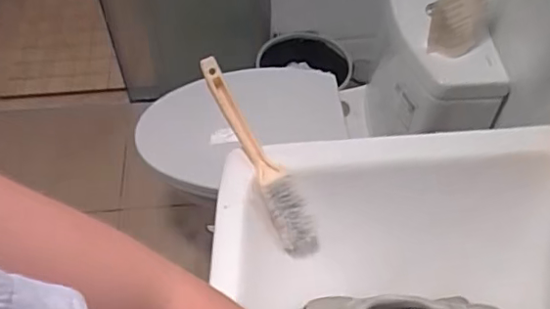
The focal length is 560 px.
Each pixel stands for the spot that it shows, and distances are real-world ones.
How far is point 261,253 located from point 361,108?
0.758m

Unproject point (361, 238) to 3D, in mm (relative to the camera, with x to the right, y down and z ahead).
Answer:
(100, 97, 647)

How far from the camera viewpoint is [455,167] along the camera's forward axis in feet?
2.044

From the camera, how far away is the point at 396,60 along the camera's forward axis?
1.209 meters

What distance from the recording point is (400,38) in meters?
1.221

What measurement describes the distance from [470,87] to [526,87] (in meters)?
0.088

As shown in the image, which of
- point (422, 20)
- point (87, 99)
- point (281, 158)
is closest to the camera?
point (281, 158)

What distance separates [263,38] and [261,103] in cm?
34.5

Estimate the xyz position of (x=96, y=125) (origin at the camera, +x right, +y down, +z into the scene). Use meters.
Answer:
(-0.572, -0.092, 1.776)

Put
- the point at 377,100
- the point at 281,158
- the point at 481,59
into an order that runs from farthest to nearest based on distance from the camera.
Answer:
1. the point at 377,100
2. the point at 481,59
3. the point at 281,158

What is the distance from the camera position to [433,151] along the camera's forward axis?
2.059 feet

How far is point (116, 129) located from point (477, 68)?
1190 mm

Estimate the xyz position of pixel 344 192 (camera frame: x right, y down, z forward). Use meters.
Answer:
(0.079, 0.043, 0.631)

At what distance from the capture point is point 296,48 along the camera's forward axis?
1.570 m

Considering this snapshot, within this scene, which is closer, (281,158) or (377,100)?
(281,158)

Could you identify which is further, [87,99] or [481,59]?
[87,99]

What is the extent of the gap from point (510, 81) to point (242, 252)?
0.552 meters

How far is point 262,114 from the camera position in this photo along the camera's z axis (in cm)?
133.7

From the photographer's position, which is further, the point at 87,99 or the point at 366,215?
the point at 87,99

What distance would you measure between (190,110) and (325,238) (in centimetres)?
69.6

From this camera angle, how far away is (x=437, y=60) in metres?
0.949

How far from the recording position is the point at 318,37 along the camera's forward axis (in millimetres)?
1573

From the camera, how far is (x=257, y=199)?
22.59 inches
